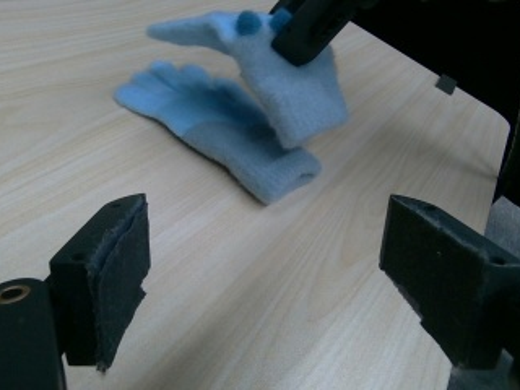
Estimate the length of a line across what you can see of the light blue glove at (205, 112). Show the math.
Physical size: about 13.4 cm
Opposite edges: (145, 71), (307, 183)
Size in pixels = sqrt((307 - 145)^2 + (183 - 71)^2) = 197 px
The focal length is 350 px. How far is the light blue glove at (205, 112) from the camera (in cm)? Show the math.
Distance from the camera = focal length * physical size / size in pixels = 350 * 13.4 / 197 = 23.8 cm
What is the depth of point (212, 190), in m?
0.199
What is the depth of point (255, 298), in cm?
16.4
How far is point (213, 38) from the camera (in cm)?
18.0
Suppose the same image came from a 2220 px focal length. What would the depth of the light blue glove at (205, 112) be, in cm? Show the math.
Distance from the camera = focal length * physical size / size in pixels = 2220 * 13.4 / 197 = 151.0 cm
